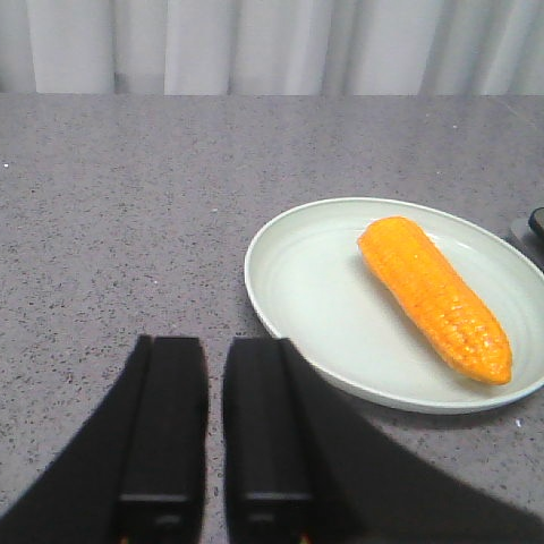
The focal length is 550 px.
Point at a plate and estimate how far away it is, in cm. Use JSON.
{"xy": [314, 294], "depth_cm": 38.0}
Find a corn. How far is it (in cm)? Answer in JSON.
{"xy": [468, 337], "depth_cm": 30.5}
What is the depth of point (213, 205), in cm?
47.4
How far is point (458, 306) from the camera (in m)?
0.317
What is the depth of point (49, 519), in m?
0.064
